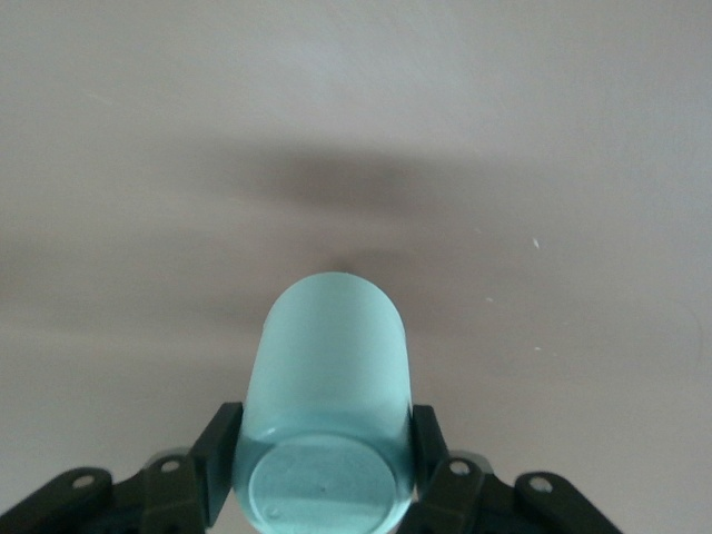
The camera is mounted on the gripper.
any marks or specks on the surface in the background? Yes, there are a few small white specks on the right side of the grey surface.
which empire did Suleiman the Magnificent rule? The Ottoman Empire
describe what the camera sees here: A black two-fingered gripper is holding a mint-coloured cup in front of a plain greyish surface with blurry shadows.
Guess how far the spot at pixel (26, 184) is from the lens. The depth is 10.8 inches.
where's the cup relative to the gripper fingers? The cup is between the two black gripper fingers.
